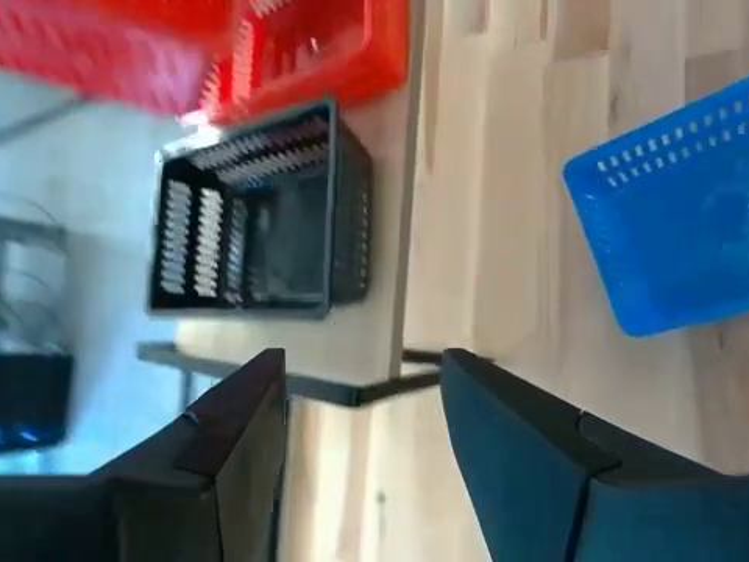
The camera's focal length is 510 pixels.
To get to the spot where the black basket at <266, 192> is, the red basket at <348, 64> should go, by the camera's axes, 5.4cm left, 5.7cm down and 7.5cm forward.
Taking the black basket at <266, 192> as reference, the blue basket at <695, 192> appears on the right side in the photo.
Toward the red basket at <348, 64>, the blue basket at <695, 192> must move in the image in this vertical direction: up.
